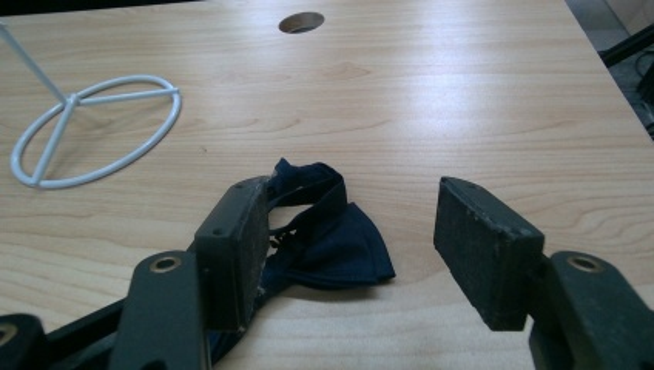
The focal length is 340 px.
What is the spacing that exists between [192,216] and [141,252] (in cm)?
3.4

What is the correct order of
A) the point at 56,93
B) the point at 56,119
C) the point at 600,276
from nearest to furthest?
the point at 600,276, the point at 56,93, the point at 56,119

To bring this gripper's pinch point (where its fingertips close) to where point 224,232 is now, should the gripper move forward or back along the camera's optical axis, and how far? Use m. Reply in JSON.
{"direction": "back", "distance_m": 0.041}

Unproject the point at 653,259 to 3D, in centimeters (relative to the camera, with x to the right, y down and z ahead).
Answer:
(14.7, 3.4, 15.0)

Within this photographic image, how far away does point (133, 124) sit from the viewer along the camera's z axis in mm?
275

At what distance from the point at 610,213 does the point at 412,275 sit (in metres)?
0.105

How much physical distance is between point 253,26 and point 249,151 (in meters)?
0.201

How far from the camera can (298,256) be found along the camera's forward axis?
0.512ft

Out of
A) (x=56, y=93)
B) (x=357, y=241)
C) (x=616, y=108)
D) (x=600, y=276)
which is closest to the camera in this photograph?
(x=600, y=276)

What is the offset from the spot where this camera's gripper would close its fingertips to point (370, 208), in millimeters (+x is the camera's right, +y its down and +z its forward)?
(16, 7, 77)

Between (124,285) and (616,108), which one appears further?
(616,108)

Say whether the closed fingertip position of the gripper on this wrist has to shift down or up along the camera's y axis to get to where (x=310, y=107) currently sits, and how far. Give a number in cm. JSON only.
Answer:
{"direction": "up", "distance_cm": 6.6}

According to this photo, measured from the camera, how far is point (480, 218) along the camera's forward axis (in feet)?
0.250

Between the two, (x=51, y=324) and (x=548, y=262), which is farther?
(x=51, y=324)

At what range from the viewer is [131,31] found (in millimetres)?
404

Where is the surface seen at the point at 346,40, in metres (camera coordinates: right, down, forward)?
(0.019, -0.135, 0.313)

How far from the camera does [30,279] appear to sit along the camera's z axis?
0.190 m

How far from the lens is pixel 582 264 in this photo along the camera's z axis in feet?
0.217

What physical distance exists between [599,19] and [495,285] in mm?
2053

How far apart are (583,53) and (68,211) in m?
0.387

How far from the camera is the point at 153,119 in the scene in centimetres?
27.4

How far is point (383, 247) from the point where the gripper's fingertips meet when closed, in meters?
0.060

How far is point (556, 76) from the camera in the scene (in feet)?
0.788

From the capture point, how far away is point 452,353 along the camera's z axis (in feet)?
0.450

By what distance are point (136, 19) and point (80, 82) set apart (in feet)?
0.478

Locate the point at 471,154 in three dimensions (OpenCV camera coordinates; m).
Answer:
(0.088, -0.018, 0.204)

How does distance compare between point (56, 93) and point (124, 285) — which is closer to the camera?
point (124, 285)
